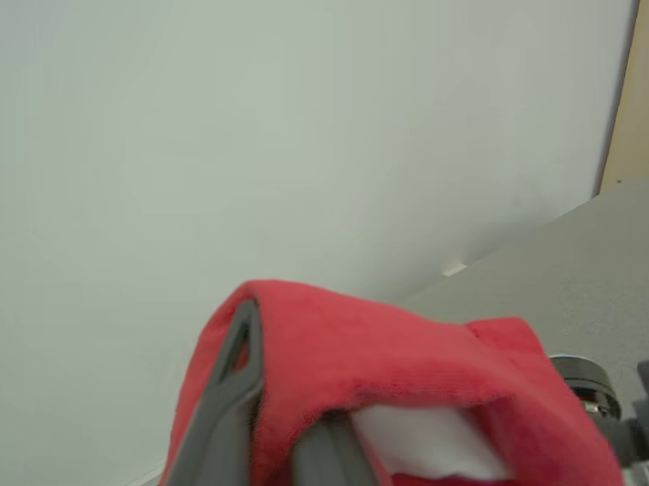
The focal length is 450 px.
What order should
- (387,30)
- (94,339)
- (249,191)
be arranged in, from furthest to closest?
(387,30) > (249,191) > (94,339)

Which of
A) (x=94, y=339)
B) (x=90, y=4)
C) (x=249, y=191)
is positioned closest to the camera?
(x=90, y=4)

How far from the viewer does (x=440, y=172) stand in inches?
40.79

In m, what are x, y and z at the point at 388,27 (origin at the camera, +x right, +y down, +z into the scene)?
(0.108, -0.371, 0.816)

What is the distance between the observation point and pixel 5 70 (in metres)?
0.453

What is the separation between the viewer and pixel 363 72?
807 millimetres

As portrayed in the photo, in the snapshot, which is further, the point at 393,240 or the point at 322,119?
the point at 393,240

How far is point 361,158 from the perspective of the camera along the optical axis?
861mm

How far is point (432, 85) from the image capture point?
3.064ft

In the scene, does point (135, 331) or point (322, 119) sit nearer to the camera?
point (135, 331)

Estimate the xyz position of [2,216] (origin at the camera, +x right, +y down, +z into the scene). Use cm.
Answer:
(-38.1, -3.4, 48.0)

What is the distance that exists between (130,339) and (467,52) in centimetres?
86.1

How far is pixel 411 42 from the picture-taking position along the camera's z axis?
2.829ft

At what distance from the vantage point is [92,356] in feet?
1.954

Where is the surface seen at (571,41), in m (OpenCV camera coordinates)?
(0.623, -0.510, 1.247)

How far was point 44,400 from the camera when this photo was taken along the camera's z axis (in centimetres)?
56.0

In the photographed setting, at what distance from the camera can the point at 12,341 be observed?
1.690ft

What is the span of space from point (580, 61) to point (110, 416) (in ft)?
4.704

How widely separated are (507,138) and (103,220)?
98.7cm

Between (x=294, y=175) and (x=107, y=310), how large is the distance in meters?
0.374

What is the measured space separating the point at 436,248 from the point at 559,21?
2.037 ft

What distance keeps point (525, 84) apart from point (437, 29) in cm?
37.1

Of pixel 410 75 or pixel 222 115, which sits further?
pixel 410 75
